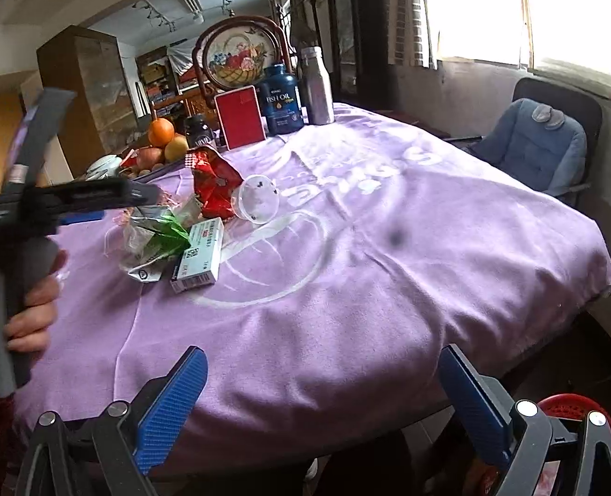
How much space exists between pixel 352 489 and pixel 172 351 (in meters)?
0.29

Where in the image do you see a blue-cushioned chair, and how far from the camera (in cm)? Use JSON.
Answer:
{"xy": [534, 145], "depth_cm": 72.2}

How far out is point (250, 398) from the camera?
6.04 inches

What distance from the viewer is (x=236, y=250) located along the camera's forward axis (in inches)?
11.72

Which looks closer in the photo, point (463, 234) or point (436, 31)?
point (463, 234)

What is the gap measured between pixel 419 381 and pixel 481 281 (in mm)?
91

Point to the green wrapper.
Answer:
[160,234]

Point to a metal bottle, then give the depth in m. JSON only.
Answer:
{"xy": [316, 86], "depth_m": 0.653}

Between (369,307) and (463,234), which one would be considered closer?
(369,307)

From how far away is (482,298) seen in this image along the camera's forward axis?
177mm

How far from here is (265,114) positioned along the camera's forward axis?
25.72 inches

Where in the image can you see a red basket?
(572, 410)

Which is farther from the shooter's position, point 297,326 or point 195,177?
point 195,177

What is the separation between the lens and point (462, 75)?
3.506 ft

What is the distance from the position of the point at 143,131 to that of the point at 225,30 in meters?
2.89

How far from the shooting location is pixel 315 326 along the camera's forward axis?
0.19 metres

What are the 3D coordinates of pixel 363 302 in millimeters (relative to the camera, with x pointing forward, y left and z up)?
(198, -40, -38)

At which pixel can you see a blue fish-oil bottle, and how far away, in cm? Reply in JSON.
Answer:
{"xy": [281, 100], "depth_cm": 63.0}

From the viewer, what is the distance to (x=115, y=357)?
194 mm

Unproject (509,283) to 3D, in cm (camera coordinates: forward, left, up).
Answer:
(18.1, -15.5, -2.5)

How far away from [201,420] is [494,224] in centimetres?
29.4

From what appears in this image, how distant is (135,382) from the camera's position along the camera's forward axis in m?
0.17
